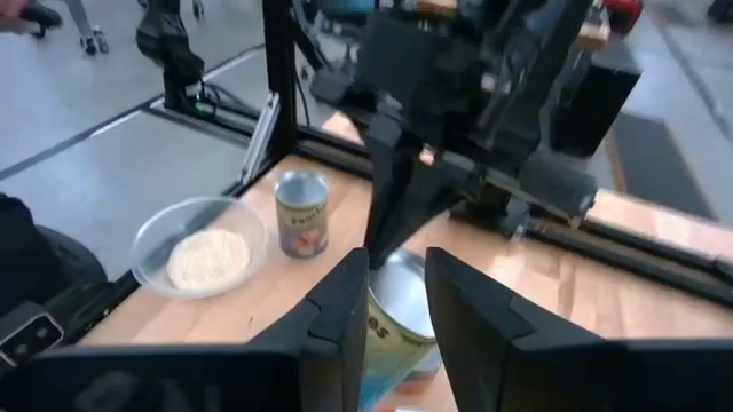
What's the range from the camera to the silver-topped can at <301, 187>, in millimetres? 454 millimetres
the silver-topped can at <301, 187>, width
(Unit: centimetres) 5.9 centimetres
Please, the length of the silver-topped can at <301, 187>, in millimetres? 113 millimetres
